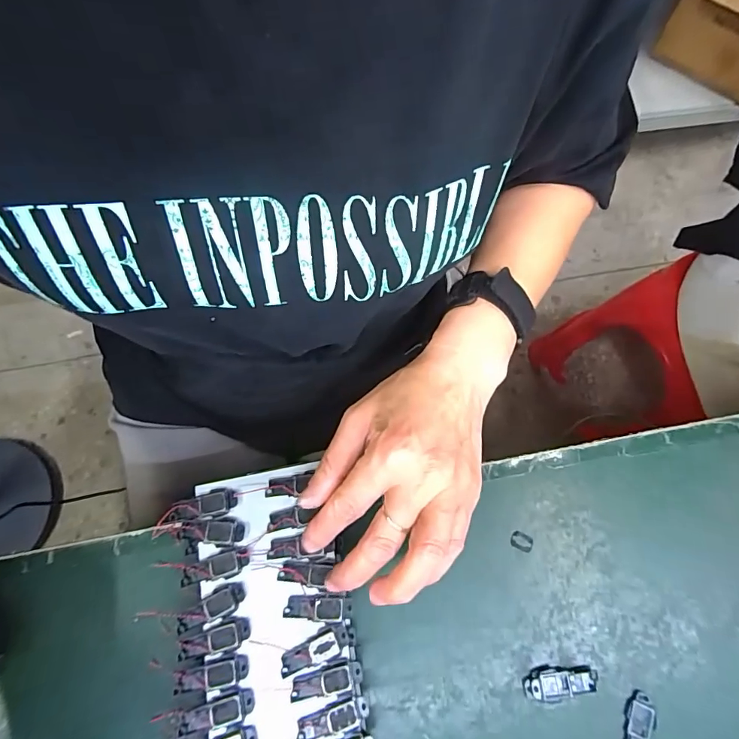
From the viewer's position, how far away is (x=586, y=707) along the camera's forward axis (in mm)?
254

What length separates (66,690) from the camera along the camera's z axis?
0.26 m

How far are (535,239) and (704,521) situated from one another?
9.11 inches

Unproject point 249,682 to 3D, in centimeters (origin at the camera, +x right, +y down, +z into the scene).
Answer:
(-6.6, 17.5, 25.0)

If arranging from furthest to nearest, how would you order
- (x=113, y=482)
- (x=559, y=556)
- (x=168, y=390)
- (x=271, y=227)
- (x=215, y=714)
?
(x=113, y=482)
(x=168, y=390)
(x=559, y=556)
(x=215, y=714)
(x=271, y=227)

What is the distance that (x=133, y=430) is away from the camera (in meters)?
0.44

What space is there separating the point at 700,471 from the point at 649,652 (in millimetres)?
126

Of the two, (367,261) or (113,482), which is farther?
(113,482)

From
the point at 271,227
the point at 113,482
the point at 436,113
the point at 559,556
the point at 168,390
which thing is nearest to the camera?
the point at 436,113

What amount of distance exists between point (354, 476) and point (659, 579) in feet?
0.72

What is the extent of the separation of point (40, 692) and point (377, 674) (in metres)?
0.19

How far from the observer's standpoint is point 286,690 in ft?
0.81

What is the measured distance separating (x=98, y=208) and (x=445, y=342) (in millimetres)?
195

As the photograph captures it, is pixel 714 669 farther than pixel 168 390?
No

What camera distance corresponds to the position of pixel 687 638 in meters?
0.27

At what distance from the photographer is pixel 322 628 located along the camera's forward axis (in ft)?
0.84

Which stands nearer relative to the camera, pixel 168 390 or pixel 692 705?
pixel 692 705

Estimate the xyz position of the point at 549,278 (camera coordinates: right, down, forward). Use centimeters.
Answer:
(13.8, -7.0, 32.4)

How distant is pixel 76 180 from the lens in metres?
0.18

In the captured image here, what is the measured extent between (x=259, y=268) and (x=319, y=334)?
0.230 ft

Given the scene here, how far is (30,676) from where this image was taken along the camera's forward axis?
26.1 centimetres

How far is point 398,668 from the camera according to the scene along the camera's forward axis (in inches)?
10.42

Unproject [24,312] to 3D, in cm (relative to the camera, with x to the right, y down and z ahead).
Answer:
(-86.9, -14.7, 115.0)
